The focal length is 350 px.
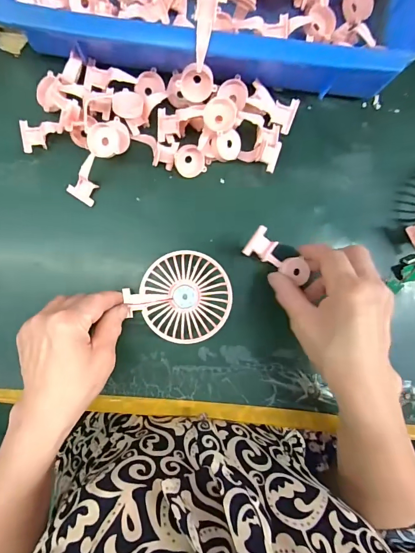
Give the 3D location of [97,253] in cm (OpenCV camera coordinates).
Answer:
(-11.8, -2.3, 36.8)

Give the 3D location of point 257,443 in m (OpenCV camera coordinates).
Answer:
(0.048, 0.166, 0.335)

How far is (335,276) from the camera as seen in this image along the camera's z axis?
0.298 m

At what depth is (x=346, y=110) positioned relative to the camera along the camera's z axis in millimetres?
392

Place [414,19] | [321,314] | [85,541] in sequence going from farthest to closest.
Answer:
1. [414,19]
2. [321,314]
3. [85,541]

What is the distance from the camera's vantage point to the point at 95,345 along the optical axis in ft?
0.946

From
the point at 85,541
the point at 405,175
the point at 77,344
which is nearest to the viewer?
the point at 85,541

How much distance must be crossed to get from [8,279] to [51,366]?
151mm

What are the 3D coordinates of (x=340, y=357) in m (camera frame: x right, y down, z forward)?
(0.106, 0.068, 0.290)

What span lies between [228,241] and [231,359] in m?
0.126

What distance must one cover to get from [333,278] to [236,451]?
177 millimetres

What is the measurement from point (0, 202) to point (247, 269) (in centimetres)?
26.3

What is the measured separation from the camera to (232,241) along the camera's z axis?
1.243 ft

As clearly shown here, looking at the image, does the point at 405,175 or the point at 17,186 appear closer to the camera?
the point at 17,186

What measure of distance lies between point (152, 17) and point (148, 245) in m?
0.206

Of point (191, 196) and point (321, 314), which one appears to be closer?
point (321, 314)

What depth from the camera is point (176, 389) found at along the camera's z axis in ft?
1.214

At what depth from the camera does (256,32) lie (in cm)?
34.6

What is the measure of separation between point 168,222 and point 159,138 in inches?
3.11

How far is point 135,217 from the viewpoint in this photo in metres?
0.367

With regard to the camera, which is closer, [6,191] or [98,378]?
[98,378]

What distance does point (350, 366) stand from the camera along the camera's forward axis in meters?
0.288

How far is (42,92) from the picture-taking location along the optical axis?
344mm
